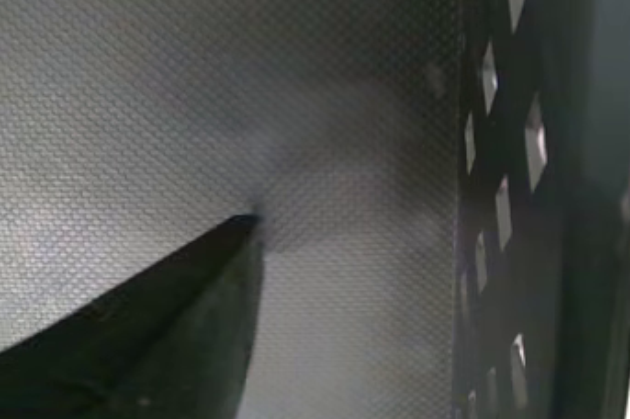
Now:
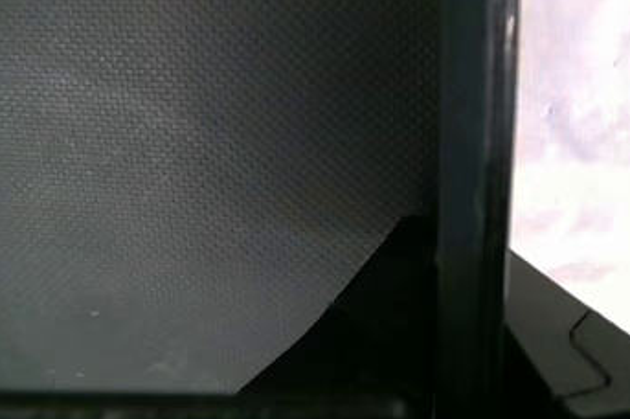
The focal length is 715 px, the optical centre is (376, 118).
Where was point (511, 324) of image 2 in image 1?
on the gripper
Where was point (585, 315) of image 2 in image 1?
on the gripper
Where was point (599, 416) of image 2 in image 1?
on the gripper
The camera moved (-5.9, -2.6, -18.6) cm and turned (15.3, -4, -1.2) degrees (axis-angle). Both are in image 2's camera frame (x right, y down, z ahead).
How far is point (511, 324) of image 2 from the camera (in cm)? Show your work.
Match in image 1: it moves with the camera, so can't triangulate
Depth ~ 7.1 cm
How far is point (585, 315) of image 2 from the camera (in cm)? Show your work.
Match in image 1: it moves with the camera, so can't triangulate
Depth ~ 7.3 cm
